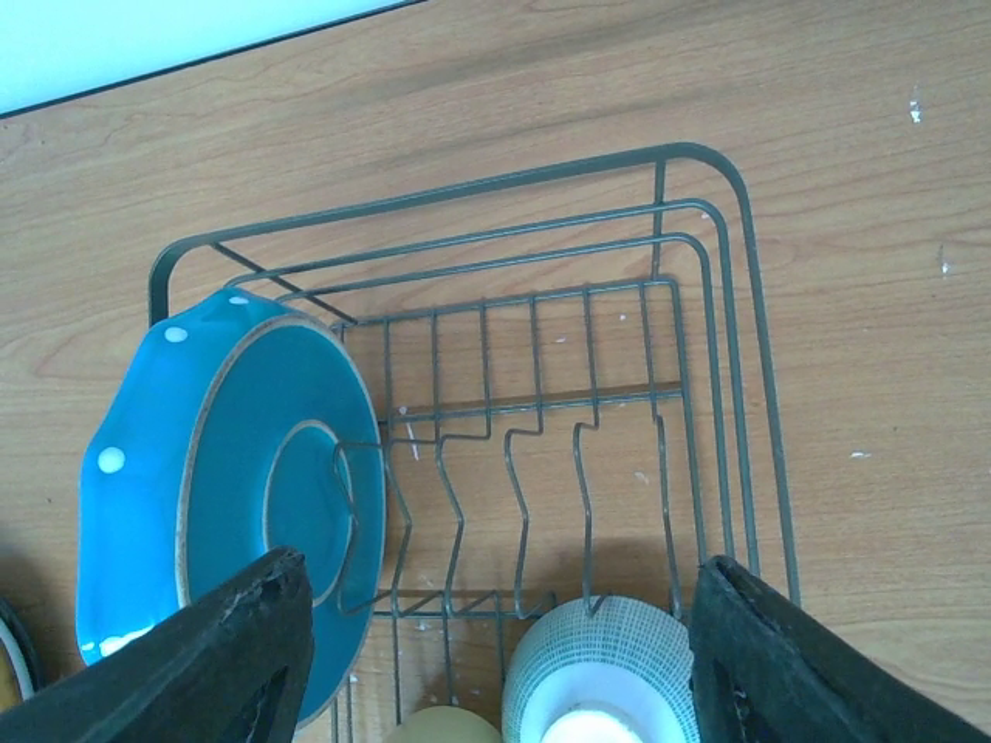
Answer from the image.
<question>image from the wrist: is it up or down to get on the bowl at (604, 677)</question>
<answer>Down.</answer>
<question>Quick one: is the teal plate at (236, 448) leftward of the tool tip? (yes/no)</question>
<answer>Yes.</answer>
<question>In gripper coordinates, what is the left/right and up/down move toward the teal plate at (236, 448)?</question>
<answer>9.7 cm left and 5.3 cm down.</answer>
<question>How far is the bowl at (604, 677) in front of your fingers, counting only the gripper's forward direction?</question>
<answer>9.9 cm.</answer>
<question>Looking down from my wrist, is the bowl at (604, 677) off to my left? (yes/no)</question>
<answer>No.</answer>
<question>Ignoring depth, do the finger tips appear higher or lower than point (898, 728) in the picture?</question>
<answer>Higher.</answer>
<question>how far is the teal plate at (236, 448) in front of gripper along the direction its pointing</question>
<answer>10.9 cm.</answer>
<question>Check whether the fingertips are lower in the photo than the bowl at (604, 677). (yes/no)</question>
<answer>No.</answer>
